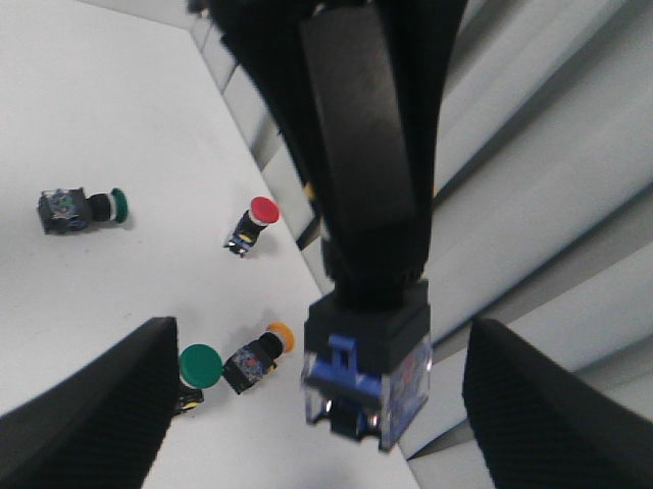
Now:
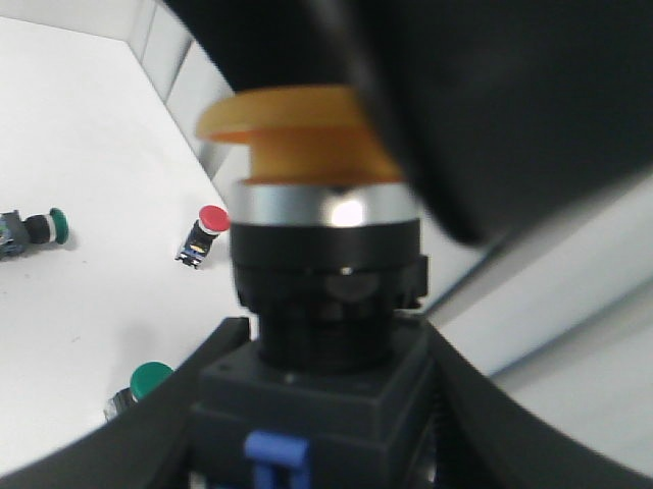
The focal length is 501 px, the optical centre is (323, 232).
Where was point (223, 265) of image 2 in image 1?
[267, 256]
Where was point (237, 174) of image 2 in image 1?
[286, 168]
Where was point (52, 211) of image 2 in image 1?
[114, 191]
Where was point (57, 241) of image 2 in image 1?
[117, 220]
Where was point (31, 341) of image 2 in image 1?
[87, 313]
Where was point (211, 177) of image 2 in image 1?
[261, 169]
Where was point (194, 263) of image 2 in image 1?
[240, 252]
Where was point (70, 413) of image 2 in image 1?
hidden
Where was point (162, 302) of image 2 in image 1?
[209, 286]
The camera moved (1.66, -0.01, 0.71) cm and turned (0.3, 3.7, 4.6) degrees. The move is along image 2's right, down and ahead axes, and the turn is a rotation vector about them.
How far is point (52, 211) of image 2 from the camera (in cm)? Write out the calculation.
In image 1: (114, 191)
Lens distortion: small
With the camera's turn undone = (114, 191) rotated by (-0.3, -3.7, -4.6) degrees = (72, 211)
Shift in x = 72 - 52 = 20 px
Pixels from centre = 72 - 323 = -251 px
Depth = (focal length · move right - pixels from centre · move ahead) / shift = (501 · 1.66 - (-251) · 0.71) / 20 = (831.66 - (-178.21)) / 20 = 1009.87 / 20 = 50.5 cm
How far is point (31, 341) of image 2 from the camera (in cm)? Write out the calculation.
In image 1: (87, 313)
Lens distortion: small
With the camera's turn undone = (87, 313) rotated by (-0.3, -3.7, -4.6) degrees = (54, 339)
Shift in x = 54 - 31 = 23 px
Pixels from centre = 54 - 323 = -269 px
Depth = (focal length · move right - pixels from centre · move ahead) / shift = (501 · 1.66 - (-269) · 0.71) / 23 = (831.66 - (-190.99)) / 23 = 1022.65 / 23 = 44.5 cm
